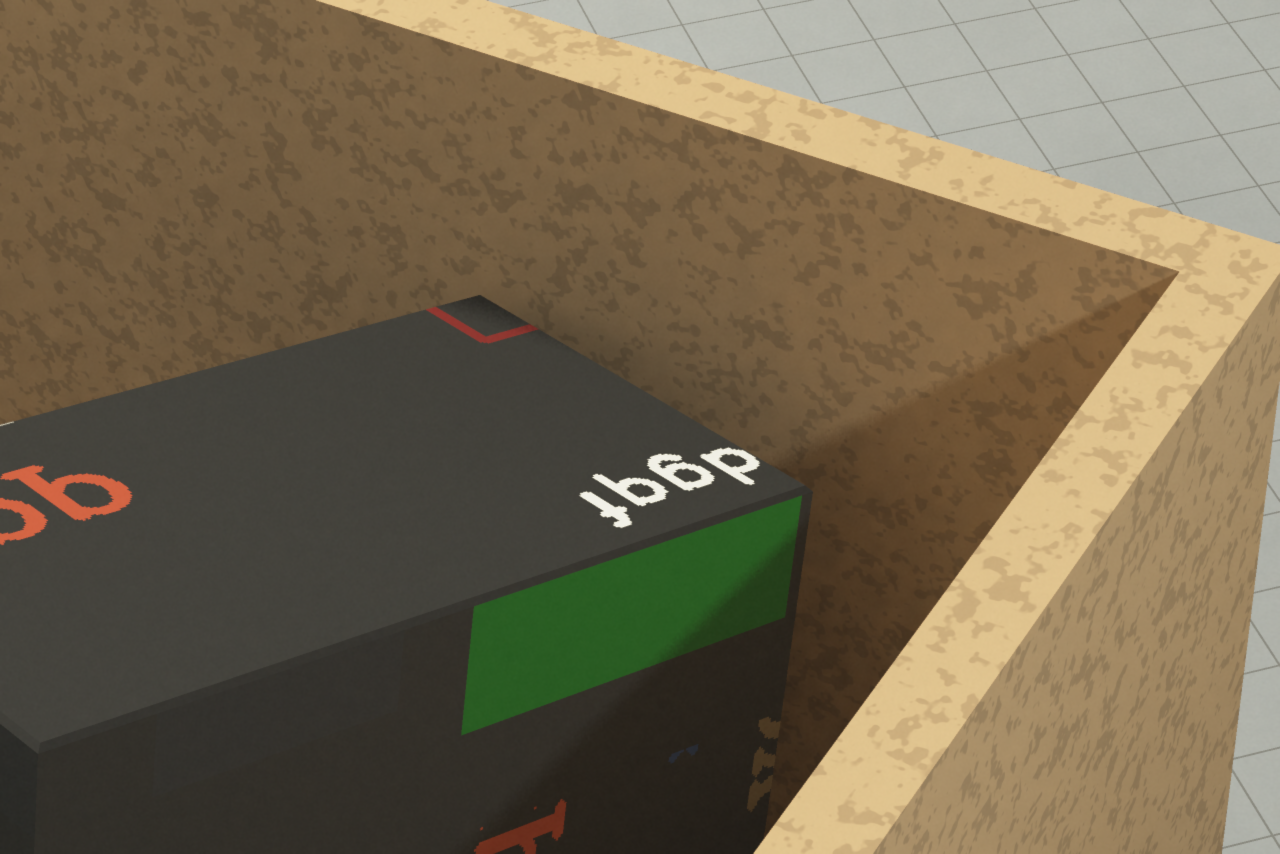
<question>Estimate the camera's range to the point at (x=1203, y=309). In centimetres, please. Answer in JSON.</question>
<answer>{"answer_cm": 47.9}</answer>
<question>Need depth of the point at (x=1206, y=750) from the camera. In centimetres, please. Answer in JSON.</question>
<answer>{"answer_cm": 53.0}</answer>
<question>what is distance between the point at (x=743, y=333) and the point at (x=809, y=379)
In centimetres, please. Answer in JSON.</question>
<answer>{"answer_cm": 1.1}</answer>
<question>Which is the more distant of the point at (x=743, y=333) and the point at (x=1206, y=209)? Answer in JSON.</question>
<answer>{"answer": "point at (x=1206, y=209)"}</answer>
